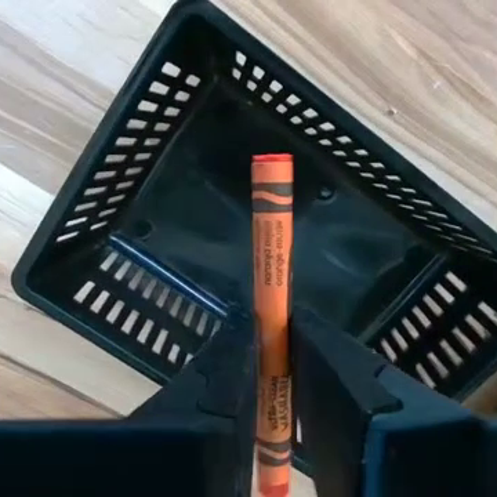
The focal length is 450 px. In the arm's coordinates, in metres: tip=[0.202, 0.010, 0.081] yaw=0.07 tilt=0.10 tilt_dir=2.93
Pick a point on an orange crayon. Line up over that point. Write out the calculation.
Orange crayon: at (272, 249)
Spot straight below the gripper: (281, 221)
Gap right in the image: about -0.001 m
Gap up in the image: about 0.023 m, ignoring height (the point only appears below the landing spot because of the viewpoint)
Image right, in the arm's axes = (cos(yaw), sin(yaw)) = (cos(0.07), sin(0.07)) = (0.998, 0.070)
Image up, in the arm's axes = (-sin(yaw), cos(yaw)) = (-0.070, 0.998)
Move = gap right * image right + gap up * image up = -0.001 * (0.998, 0.070) + 0.023 * (-0.070, 0.998) = (-0.003, 0.023) m
Target = tip + move = (0.202, 0.010) + (-0.003, 0.023) = (0.199, 0.033) m
Length of the move = sqrt((-0.003)^2 + 0.023^2) = 0.023 m
Lined up before the move (within 0.02 m)? 0.023 >= 0.02, so no
